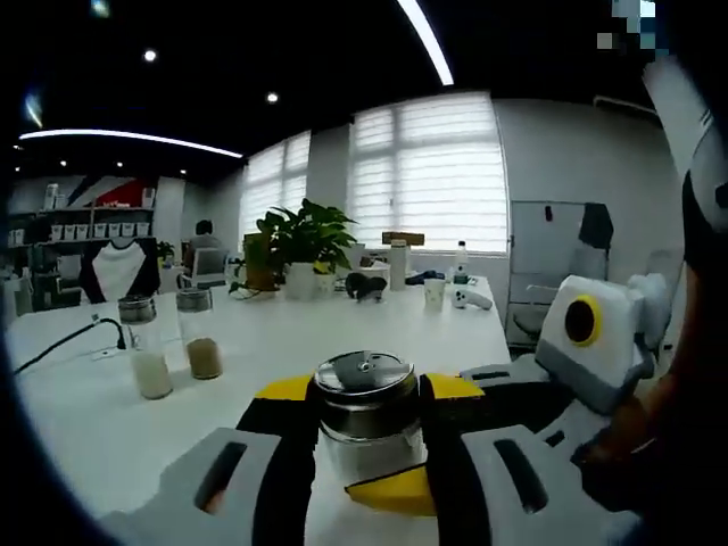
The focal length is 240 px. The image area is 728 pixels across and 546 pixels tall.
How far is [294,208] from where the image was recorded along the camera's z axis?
3.041m

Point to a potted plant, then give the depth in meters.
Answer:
(298, 245), 0.811 meters

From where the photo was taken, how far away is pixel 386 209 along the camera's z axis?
2.402m

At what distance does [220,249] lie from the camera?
82.69 inches

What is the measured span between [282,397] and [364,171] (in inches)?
105.65

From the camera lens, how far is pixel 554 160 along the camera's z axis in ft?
4.881

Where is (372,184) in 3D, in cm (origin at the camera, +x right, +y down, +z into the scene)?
(0.7, -92.9, 246.2)

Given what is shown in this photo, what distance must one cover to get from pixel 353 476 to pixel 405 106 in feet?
9.502

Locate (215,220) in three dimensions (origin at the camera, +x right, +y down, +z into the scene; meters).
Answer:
(-3.268, -1.064, 4.143)

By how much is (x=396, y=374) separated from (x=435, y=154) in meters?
2.431

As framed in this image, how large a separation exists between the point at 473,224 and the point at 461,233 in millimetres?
146

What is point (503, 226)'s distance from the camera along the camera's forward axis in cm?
186.0

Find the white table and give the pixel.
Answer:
(102, 432)

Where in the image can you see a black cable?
(68, 337)

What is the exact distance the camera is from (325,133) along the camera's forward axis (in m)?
2.684

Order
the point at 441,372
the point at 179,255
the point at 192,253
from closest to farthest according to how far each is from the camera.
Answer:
the point at 441,372, the point at 192,253, the point at 179,255

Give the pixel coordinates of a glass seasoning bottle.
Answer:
[364, 415]

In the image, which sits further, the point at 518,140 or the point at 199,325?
the point at 518,140

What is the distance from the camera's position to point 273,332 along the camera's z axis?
0.463m

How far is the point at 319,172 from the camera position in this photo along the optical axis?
2.759 metres

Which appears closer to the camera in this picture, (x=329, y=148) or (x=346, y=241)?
(x=346, y=241)
